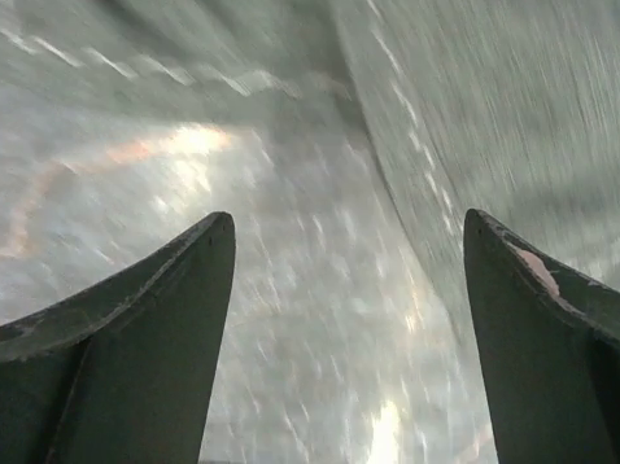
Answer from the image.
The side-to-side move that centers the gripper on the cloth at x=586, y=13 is 9.9 centimetres to the right.
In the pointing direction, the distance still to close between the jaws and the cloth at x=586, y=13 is 11.1 centimetres.
